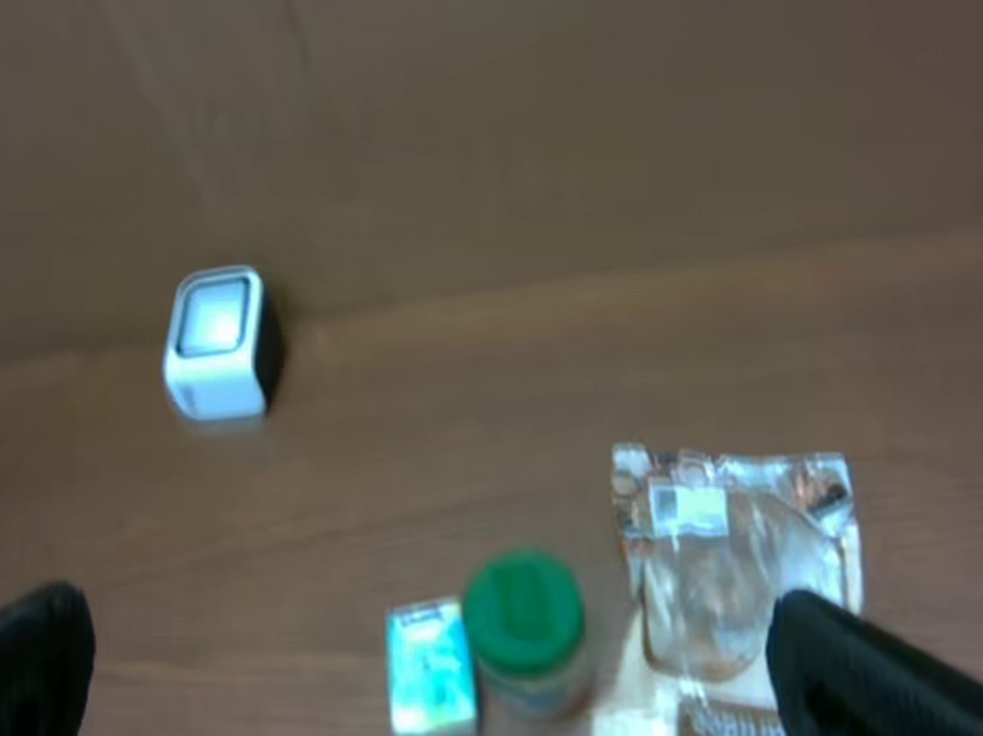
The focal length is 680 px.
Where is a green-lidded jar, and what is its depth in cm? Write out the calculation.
Position in the image: (523, 607)
Endpoints: (473, 648), (585, 621)
Span in pixels = √((585 − 473)² + (648 − 621)²) = 115 px
Actual span ≈ 5.9 cm
Depth = focal length × actual span / span in pixels = 680 × 5.9 / 115 = 34.9 cm
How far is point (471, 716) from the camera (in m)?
0.379
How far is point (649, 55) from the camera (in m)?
0.529
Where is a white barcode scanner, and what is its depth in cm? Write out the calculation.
Position in the image: (226, 343)
Endpoints: (210, 269), (232, 418)
Span in pixels = √((232 − 210)² + (418 − 269)²) = 151 px
Actual span ≈ 14.8 cm
Depth = focal length × actual span / span in pixels = 680 × 14.8 / 151 = 66.6 cm
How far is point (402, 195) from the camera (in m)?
0.630
